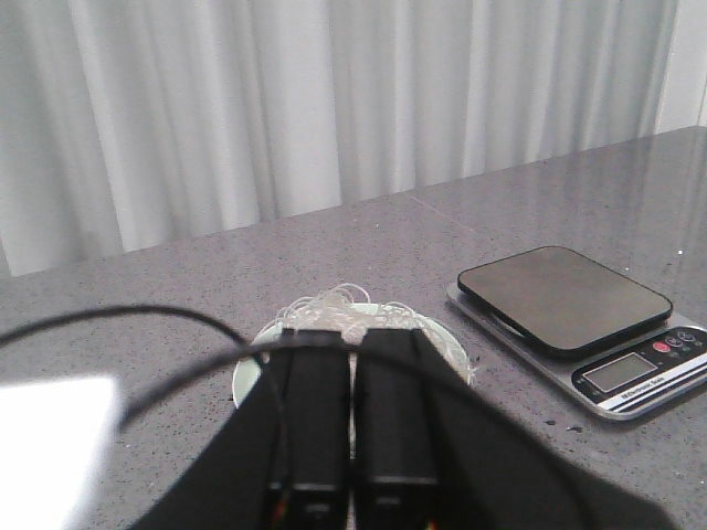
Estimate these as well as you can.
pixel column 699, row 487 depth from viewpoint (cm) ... 33
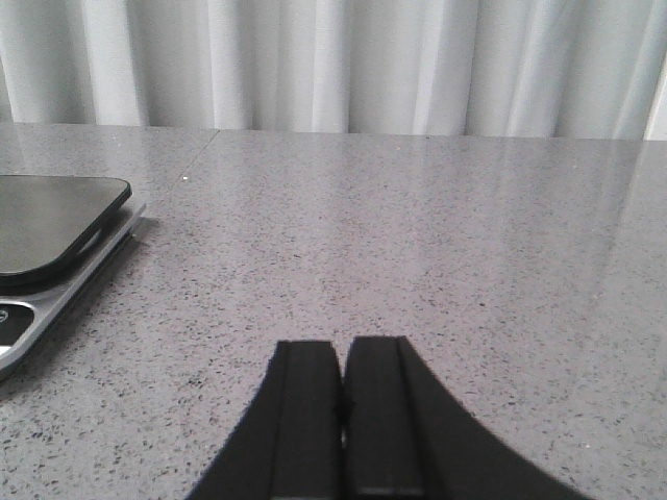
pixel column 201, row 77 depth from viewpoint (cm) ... 69
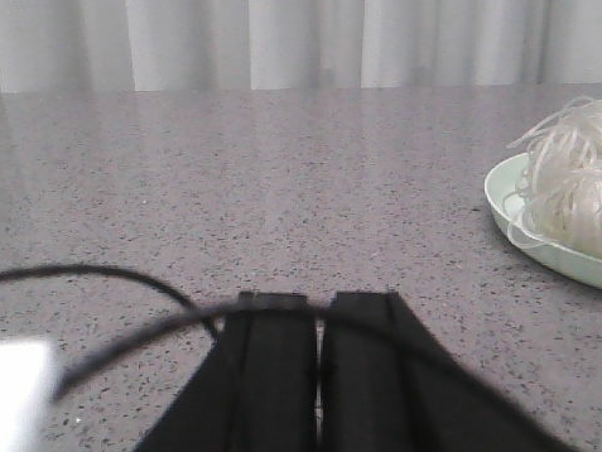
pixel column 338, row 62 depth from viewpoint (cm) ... 72
